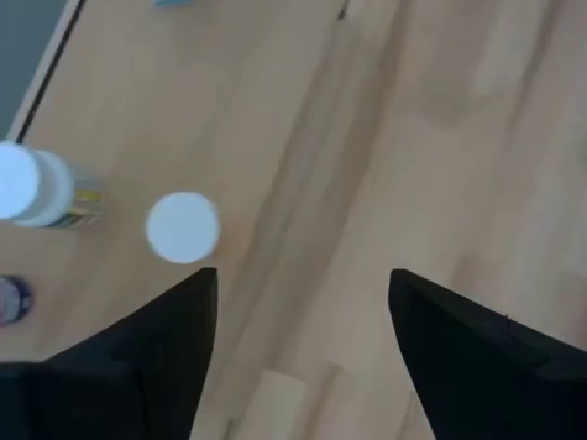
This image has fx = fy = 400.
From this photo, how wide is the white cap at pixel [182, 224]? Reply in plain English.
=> I'd estimate 4.5cm.
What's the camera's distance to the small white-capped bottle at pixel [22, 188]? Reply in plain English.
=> 21.7cm, roughly.
